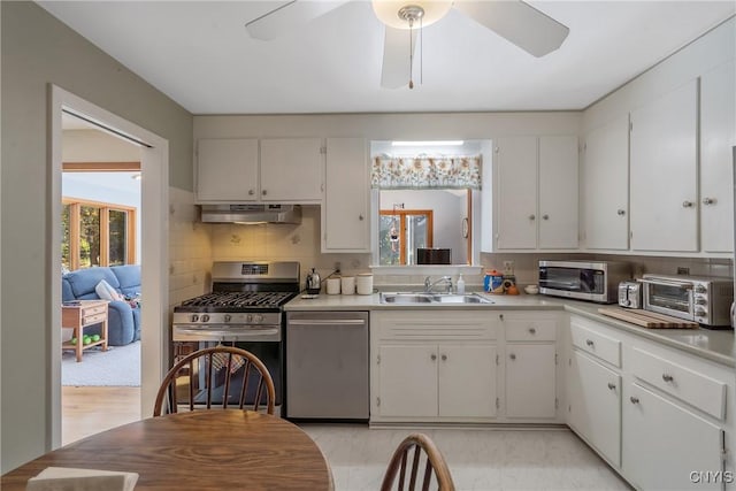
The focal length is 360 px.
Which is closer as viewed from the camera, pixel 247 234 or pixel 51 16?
pixel 51 16

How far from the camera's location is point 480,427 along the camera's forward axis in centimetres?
257

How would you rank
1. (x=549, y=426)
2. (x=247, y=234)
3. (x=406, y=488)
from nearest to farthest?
(x=406, y=488) → (x=549, y=426) → (x=247, y=234)

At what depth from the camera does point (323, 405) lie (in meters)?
2.57

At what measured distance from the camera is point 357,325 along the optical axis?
2551 millimetres

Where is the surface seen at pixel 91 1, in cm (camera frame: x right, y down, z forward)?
(-123, -108, 160)

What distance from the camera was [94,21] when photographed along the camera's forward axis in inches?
68.2

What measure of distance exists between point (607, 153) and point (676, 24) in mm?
901

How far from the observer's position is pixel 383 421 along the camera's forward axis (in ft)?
8.43

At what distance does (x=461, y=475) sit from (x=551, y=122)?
262 centimetres

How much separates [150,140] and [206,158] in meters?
0.58

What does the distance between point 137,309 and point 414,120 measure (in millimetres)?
4699

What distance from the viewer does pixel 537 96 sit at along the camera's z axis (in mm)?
2604

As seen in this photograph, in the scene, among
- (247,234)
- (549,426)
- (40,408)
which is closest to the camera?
(40,408)

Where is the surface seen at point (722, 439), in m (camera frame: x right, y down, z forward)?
(1.37, 0.75, 1.39)

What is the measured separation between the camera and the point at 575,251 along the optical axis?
2861 millimetres

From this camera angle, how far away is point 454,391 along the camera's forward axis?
254 centimetres

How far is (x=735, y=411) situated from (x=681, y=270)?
3.89 feet

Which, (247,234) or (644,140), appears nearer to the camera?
(644,140)

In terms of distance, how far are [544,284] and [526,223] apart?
0.50m

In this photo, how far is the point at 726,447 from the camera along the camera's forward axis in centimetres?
138

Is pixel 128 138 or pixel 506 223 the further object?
pixel 506 223

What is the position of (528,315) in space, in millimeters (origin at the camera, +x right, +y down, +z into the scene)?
(1129, 493, 2527)
